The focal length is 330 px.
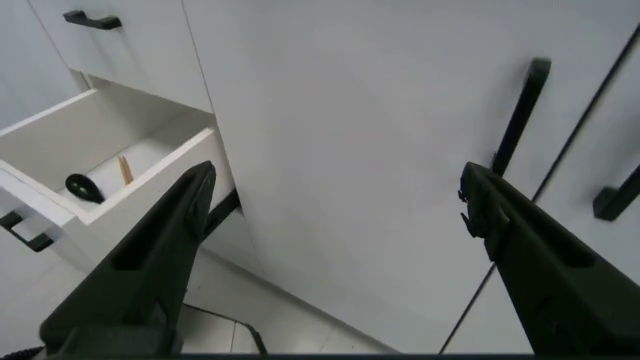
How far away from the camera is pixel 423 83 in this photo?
0.272 metres

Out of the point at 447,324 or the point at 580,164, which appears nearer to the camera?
the point at 580,164

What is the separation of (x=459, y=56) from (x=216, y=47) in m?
0.259

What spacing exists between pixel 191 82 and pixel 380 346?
64.4cm

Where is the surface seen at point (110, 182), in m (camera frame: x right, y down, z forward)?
(-0.389, 0.004, 0.615)

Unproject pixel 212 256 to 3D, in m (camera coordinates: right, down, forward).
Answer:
(-0.281, 0.205, 0.879)

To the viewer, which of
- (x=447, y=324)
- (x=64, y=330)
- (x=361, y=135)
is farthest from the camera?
(x=447, y=324)

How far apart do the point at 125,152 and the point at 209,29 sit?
0.451 metres

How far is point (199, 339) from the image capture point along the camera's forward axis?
0.557 metres

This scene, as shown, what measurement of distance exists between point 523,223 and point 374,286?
1.546 feet

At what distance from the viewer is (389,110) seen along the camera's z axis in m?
0.306

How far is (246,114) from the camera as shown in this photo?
1.379 ft

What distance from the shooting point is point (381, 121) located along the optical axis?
319 mm

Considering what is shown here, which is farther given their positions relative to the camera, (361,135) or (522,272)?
(361,135)

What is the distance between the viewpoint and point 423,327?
0.534 meters

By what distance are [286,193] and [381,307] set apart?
26.5cm

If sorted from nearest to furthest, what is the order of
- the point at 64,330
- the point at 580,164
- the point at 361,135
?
the point at 64,330 < the point at 580,164 < the point at 361,135

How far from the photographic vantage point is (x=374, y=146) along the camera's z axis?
34.3cm

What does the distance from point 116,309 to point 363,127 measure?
29.6 centimetres

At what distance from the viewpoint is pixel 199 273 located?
0.854 metres

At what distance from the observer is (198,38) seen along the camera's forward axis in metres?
0.374

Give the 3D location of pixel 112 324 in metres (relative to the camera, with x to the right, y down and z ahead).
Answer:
(-0.038, 0.027, 0.061)

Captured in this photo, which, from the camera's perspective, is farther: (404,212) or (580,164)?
(404,212)
